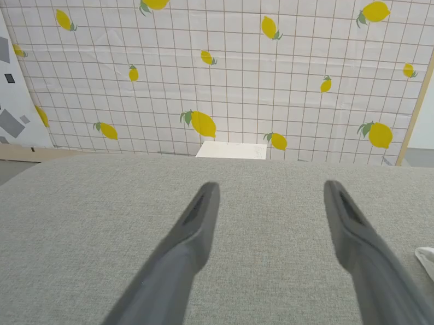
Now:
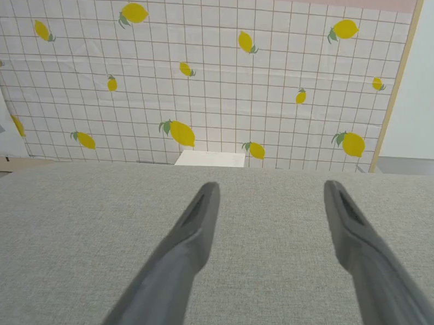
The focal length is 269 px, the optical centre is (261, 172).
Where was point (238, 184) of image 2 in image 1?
[267, 178]
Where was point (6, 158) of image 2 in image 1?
[32, 148]
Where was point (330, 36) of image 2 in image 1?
[359, 20]
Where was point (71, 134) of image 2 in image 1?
[94, 124]
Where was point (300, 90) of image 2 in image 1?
[326, 78]
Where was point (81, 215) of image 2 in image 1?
[108, 210]
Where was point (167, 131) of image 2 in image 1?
[188, 122]
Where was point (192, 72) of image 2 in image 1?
[214, 61]
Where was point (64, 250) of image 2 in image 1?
[92, 248]
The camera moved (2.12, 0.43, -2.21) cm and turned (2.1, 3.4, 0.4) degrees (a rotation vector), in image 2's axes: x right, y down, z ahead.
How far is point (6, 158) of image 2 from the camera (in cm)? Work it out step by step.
In image 1: (32, 148)
Lens distortion: too large to triangulate
Estimated depth ≈ 99.5 cm
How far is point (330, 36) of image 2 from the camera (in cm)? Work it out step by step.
In image 1: (359, 20)
Lens distortion: small
With the camera's turn undone = (359, 20) rotated by (-2.1, -3.4, -0.4) degrees = (339, 35)
Shift in x = 339 - 330 = 9 px, too small to triangulate
Estimated depth ≈ 78.3 cm
